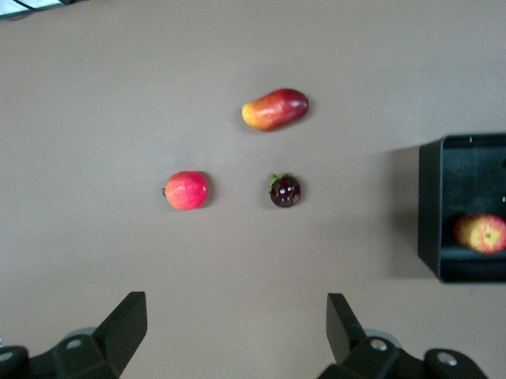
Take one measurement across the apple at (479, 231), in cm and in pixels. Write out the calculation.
Real span ≈ 6.7 cm
Edges: (479, 214), (479, 253)
Span in pixels = 253 - 214 = 39 px
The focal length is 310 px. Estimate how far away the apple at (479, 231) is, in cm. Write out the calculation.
Distance = focal length × real span / span in pixels = 310 × 6.7 / 39 = 53.3 cm
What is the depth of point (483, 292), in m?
0.592
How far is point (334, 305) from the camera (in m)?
0.135
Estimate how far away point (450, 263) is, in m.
0.583
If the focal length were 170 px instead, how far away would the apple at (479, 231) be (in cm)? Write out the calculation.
Distance = focal length × real span / span in pixels = 170 × 6.7 / 39 = 29.2 cm
